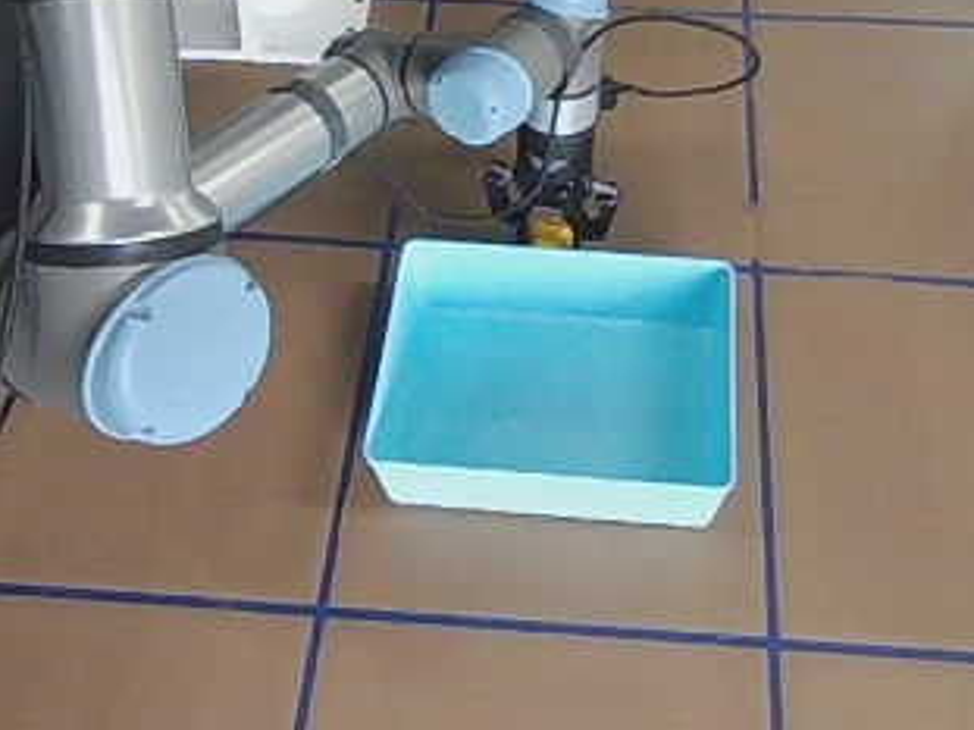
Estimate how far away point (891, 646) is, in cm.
100.4
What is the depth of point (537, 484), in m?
1.01
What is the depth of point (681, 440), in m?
1.12
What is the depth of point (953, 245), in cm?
125.8
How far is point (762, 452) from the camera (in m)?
1.12
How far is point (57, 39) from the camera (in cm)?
62.9
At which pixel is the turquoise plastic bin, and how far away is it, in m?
(571, 383), 1.149 m
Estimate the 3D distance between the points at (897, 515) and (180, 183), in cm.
72.8
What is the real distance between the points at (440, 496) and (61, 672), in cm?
35.6
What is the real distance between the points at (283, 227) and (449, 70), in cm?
41.5
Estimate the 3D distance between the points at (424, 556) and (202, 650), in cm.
20.7
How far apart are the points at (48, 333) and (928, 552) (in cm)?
77.6
